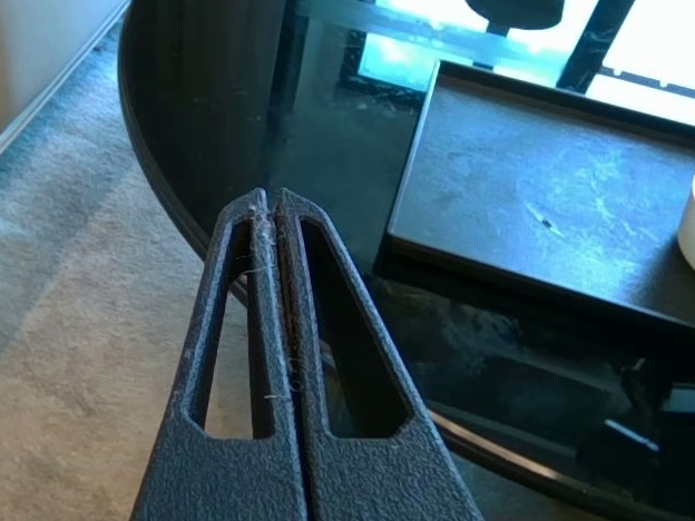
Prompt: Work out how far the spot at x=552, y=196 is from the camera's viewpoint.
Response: 59.7 cm.

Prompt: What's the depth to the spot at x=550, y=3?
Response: 84.9 cm.

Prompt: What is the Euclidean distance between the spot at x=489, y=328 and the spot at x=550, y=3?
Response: 49.5 cm.

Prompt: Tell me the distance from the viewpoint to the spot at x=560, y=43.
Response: 78.9 cm.

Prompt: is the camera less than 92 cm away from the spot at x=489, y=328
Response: Yes.

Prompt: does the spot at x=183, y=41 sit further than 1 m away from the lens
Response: No.

